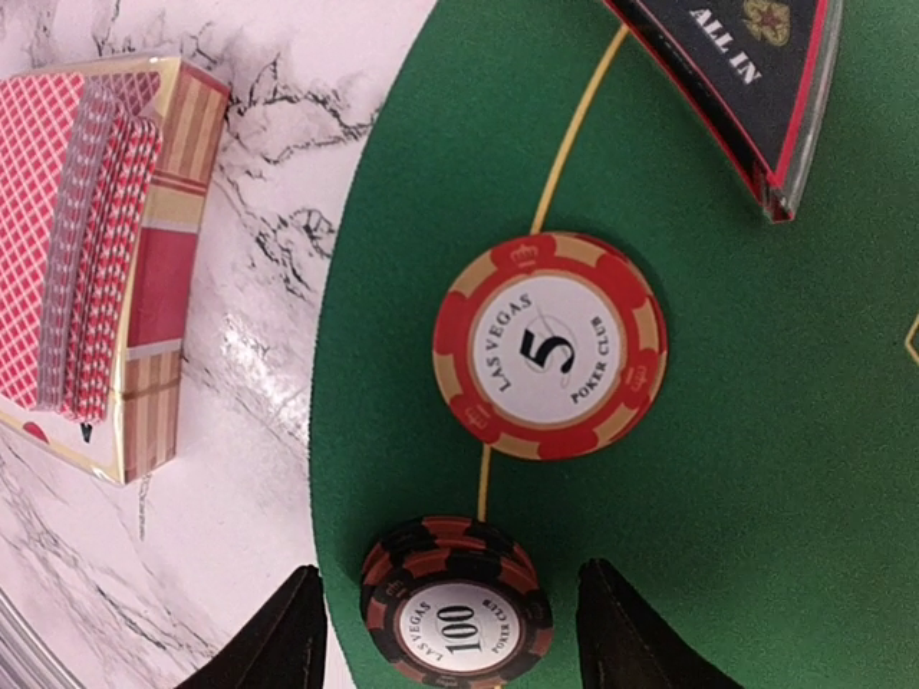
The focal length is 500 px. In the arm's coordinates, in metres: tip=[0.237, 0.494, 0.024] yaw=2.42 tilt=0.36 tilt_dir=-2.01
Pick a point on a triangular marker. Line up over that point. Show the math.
Triangular marker: pixel (740, 72)
Going straight down, the gripper lands at: (453, 592)
Gap right in the picture: about 0.059 m
Gap up in the picture: about 0.107 m
Picture right, in the arm's axes = (cos(yaw), sin(yaw)) = (cos(2.42), sin(2.42)) = (-0.751, 0.661)
Picture up, in the arm's axes = (-sin(yaw), cos(yaw)) = (-0.661, -0.751)
Move = gap right * picture right + gap up * picture up = 0.059 * (-0.751, 0.661) + 0.107 * (-0.661, -0.751) = (-0.115, -0.041) m
New position = tip + move = (0.237, 0.494) + (-0.115, -0.041) = (0.122, 0.453) m
Length of the move = sqrt((-0.115)^2 + (-0.041)^2) = 0.122 m
Lined up before the move (within 0.02 m)? 0.122 >= 0.02, so no
